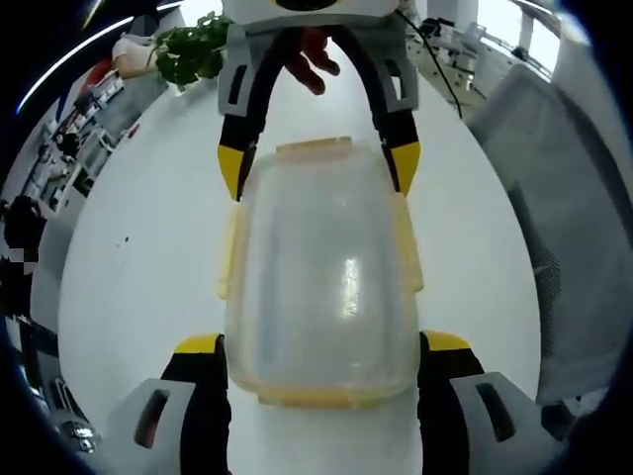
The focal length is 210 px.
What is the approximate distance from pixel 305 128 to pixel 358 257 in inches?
8.57

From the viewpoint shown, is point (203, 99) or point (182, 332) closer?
point (182, 332)

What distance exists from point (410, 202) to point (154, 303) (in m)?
0.329

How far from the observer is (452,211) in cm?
19.7

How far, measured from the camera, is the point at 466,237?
0.597 feet

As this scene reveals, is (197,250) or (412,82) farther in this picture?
(197,250)

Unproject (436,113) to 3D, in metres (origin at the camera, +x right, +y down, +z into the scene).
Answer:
(0.198, -0.216, 0.275)

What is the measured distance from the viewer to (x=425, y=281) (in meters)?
0.171

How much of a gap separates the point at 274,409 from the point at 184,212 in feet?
0.865

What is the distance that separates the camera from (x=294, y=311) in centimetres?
15.7

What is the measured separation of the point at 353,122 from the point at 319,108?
0.240 feet

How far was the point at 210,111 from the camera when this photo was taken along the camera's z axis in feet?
1.241

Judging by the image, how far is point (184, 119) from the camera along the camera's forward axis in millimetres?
399

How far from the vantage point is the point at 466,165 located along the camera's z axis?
221 mm

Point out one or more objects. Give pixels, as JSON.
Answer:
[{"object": "leafy green plant", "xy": [193, 49]}, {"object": "yellow latches", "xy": [231, 252]}, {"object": "clear rectangular plastic food container", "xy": [321, 282]}, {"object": "round white table", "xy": [139, 267]}]

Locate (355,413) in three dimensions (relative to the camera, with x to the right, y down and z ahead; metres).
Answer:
(0.028, 0.146, 0.130)

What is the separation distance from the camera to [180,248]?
221mm

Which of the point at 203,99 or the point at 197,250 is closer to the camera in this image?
the point at 197,250
